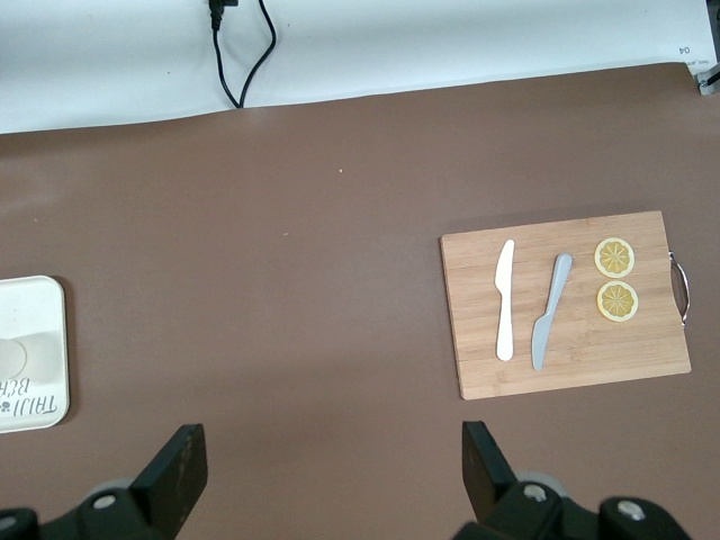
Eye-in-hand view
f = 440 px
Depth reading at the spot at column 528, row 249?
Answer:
About 24.8 inches from the camera.
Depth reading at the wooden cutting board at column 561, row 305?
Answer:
About 24.5 inches from the camera.
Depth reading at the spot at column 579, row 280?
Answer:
About 24.6 inches from the camera.
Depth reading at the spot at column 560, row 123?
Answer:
About 26.3 inches from the camera.
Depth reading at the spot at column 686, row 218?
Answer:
About 25.5 inches from the camera.
